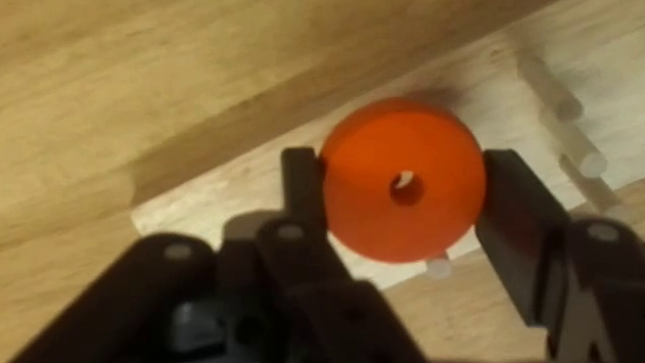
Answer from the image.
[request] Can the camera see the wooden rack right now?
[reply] Yes
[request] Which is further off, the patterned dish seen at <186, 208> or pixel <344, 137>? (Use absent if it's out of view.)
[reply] absent
